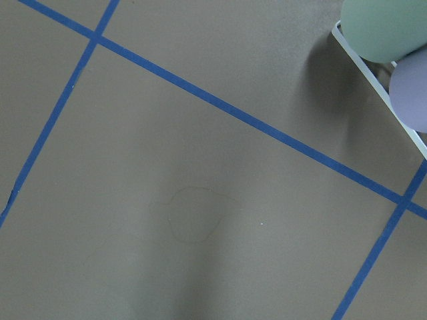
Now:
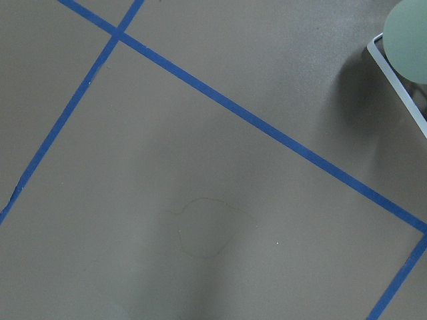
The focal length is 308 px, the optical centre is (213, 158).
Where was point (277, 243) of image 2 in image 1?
[262, 223]
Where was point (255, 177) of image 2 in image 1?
[236, 163]
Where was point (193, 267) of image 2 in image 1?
[185, 252]
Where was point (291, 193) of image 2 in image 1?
[271, 176]
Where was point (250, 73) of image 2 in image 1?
[224, 65]
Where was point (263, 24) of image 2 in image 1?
[233, 17]
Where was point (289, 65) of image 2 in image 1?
[260, 55]
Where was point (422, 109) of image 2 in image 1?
[387, 86]
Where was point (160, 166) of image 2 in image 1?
[146, 160]
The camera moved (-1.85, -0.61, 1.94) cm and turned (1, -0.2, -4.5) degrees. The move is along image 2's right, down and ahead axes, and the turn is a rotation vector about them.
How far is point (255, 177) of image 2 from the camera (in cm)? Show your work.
In image 1: (236, 163)
Lens distortion: small
Without the rotation = (236, 163) rotated by (-1, 0.2, 4.5) degrees = (236, 170)
Disparity in x = 236 - 255 = -19 px
Pixels from centre = 236 - 213 = 23 px
Depth = (focal length · move right - pixels from centre · move ahead) / disparity = (308 · (-1.85) - 23 · 1.94) / (-19) = (-569.8 - 44.62) / (-19) = -614.42 / (-19) = 32.3 cm
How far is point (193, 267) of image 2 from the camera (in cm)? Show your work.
In image 1: (185, 252)
Lens distortion: small
Without the rotation = (185, 252) rotated by (-1, 0.2, 4.5) degrees = (178, 255)
Disparity in x = 178 - 193 = -15 px
Pixels from centre = 178 - 213 = -35 px
Depth = (focal length · move right - pixels from centre · move ahead) / disparity = (308 · (-1.85) - (-35) · 1.94) / (-15) = (-569.8 - (-67.9)) / (-15) = -501.9 / (-15) = 33.5 cm
